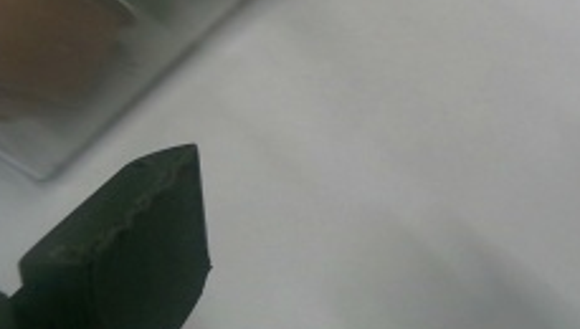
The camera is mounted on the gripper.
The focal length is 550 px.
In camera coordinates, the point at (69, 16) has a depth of 5.3 inches.
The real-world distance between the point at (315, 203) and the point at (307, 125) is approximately 0.9 inches.
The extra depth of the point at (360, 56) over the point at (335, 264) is 1.1 inches.
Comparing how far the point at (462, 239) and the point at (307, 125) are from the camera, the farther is the point at (307, 125).
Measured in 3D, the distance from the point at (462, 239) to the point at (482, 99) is 1.7 inches.
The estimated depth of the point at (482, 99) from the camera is 5.9 inches.
